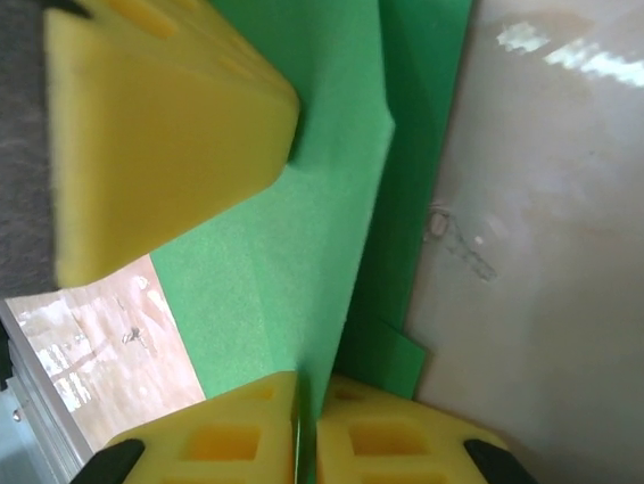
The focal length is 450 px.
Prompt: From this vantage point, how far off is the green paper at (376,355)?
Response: 8.0 centimeters

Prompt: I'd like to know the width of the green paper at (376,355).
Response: 1.6 centimeters

